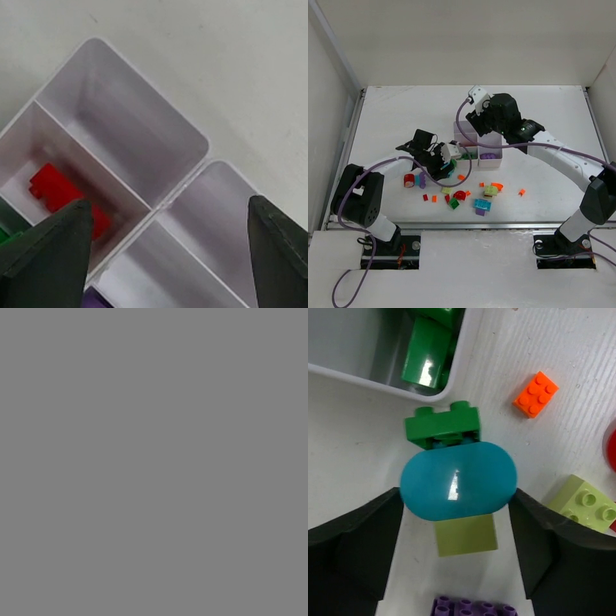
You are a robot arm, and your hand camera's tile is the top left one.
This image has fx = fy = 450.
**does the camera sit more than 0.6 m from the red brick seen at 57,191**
no

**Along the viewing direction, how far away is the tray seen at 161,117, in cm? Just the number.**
27.4

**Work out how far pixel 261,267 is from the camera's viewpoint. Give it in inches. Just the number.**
4.7

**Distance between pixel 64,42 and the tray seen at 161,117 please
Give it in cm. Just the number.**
15.9

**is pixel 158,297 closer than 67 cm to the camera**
yes

